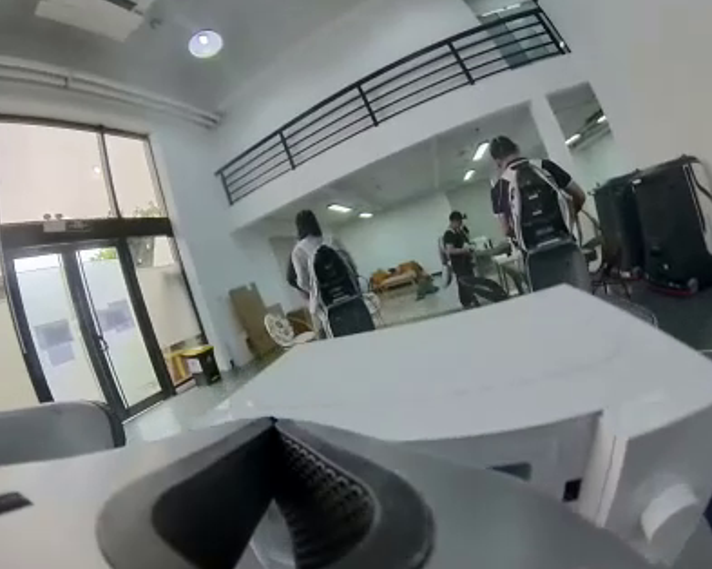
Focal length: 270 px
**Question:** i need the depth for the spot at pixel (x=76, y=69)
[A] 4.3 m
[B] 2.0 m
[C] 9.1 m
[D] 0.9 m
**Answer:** B

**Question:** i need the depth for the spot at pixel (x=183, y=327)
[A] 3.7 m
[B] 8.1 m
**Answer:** A

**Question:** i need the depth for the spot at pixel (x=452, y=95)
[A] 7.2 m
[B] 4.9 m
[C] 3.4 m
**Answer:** C

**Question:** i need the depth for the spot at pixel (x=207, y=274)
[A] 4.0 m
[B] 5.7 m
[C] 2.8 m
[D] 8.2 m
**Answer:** A

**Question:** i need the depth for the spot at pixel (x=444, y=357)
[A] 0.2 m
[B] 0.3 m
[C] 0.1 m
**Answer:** B

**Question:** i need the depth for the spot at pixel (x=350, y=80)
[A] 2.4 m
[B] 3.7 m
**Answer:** B

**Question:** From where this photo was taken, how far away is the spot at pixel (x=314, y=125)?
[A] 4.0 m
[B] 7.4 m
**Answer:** A

